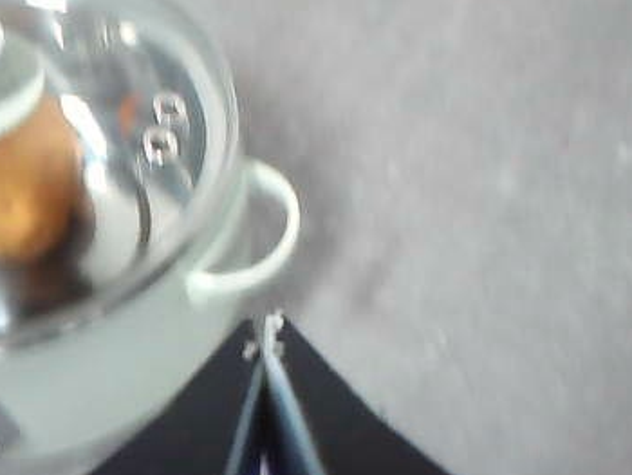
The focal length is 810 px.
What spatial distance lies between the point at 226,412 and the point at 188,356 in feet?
1.047

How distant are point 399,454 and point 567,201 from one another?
18.79 inches

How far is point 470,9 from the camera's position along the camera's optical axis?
63.7 centimetres

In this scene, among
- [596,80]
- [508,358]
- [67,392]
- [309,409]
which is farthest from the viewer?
[596,80]

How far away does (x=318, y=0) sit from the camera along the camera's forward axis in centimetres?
63.7

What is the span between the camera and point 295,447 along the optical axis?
0.094 meters

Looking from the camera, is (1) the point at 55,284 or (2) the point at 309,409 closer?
(2) the point at 309,409

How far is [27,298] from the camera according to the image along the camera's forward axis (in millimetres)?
445

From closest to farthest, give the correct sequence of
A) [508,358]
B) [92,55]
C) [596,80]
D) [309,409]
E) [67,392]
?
[309,409]
[67,392]
[92,55]
[508,358]
[596,80]

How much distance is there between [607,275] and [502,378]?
100mm

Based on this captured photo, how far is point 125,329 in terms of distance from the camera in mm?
348

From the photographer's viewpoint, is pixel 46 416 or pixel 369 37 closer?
pixel 46 416

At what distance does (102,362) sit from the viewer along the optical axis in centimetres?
35.4

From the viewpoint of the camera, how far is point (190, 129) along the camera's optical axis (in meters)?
0.407

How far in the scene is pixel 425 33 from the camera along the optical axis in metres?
0.621

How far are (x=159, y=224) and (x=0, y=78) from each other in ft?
0.519

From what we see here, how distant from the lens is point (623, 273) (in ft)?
1.678

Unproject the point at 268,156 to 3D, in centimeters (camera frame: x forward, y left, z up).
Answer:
(54.9, 3.2, 5.5)

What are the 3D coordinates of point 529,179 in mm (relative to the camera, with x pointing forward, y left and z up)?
(549, -141, 39)

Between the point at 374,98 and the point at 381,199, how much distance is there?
89 mm

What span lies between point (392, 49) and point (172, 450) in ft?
1.812

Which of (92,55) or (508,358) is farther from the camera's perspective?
(508,358)

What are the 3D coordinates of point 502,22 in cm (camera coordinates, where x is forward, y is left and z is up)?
(63.1, -14.4, 16.7)
